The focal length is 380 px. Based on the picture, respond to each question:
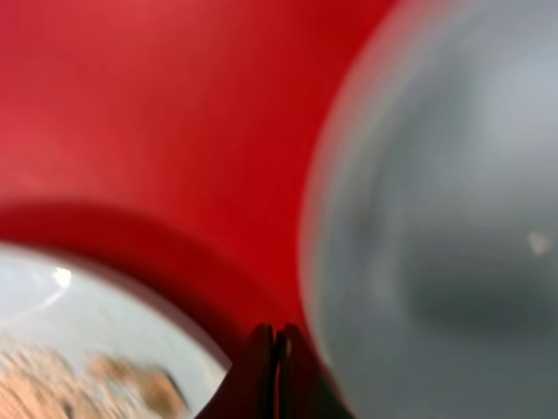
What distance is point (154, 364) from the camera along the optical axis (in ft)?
0.427

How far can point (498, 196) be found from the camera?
0.358 feet

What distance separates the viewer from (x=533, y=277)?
0.116 metres

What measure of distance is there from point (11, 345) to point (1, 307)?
0.014m

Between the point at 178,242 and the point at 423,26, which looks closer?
the point at 423,26

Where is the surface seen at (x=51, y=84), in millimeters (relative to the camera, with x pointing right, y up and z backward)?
(-66, 36, -108)

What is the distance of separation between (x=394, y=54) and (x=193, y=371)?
0.389 feet

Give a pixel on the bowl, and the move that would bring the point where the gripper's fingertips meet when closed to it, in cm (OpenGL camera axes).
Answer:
(478, 221), offset (6.0, 3.0, -1.6)

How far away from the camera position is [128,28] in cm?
10.3

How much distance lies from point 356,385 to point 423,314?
0.114 ft

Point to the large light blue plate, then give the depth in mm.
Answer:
(12, 314), 128 mm

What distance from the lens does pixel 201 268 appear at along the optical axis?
4.79 inches

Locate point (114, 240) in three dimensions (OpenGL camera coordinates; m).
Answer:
(-0.053, -0.010, -0.121)

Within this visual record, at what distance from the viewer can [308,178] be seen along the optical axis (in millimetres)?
112

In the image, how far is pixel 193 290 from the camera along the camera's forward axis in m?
0.124

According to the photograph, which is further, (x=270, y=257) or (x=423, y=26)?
(x=270, y=257)

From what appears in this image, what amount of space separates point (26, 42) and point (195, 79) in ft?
0.161

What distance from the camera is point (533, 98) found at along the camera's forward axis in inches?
3.99

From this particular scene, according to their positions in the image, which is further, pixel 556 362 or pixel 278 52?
pixel 556 362
